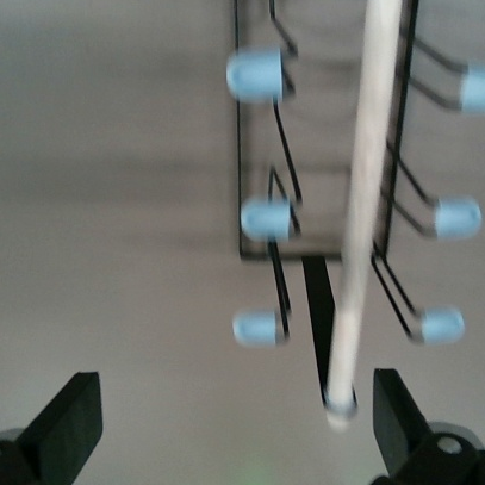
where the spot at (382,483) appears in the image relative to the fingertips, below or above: below
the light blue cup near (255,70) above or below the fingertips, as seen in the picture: above
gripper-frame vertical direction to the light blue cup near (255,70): up
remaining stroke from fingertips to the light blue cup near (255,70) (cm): 5
